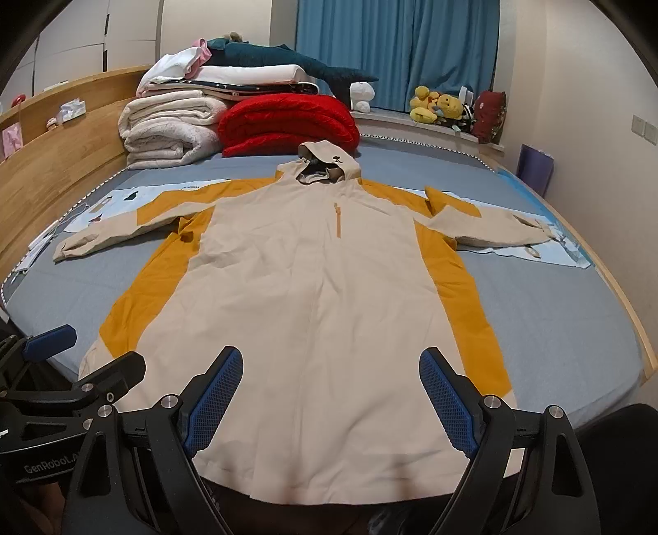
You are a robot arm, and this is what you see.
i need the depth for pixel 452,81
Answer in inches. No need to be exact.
The depth is 57 in.
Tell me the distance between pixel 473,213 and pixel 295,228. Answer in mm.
About 477 mm apart.
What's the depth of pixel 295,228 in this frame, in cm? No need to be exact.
About 50 cm.
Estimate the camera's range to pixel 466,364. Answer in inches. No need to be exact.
I'd say 11 in.
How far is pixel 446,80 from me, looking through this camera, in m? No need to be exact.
Approximately 1.47 m.
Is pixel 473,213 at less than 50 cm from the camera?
No
